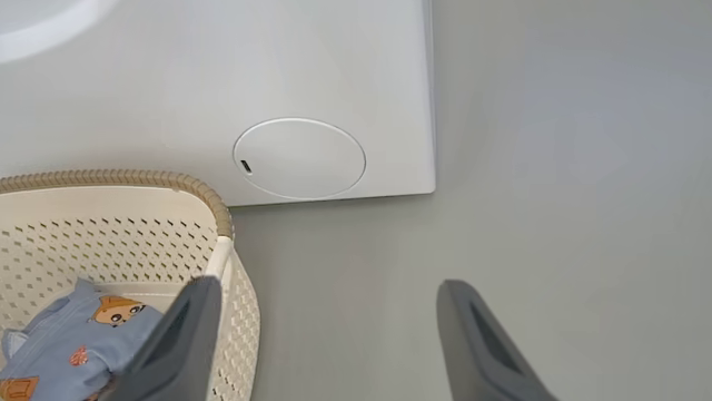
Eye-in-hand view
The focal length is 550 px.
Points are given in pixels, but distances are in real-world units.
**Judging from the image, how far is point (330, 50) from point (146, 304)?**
~263 millimeters.

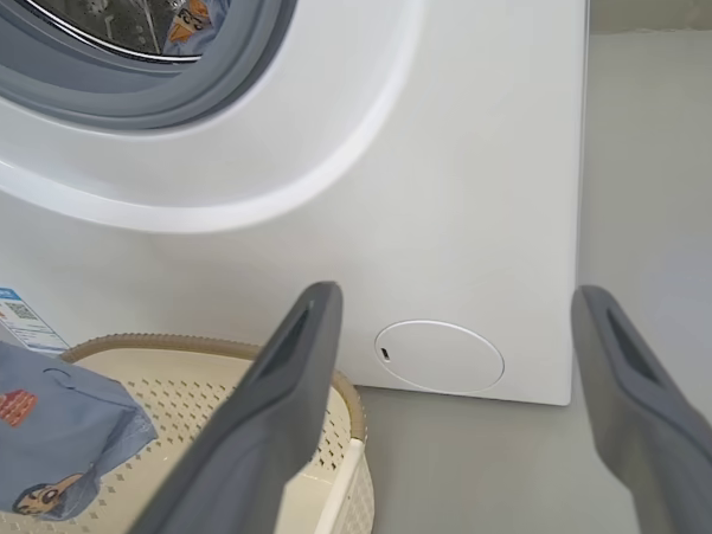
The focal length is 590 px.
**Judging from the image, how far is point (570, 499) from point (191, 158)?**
~377 millimeters.

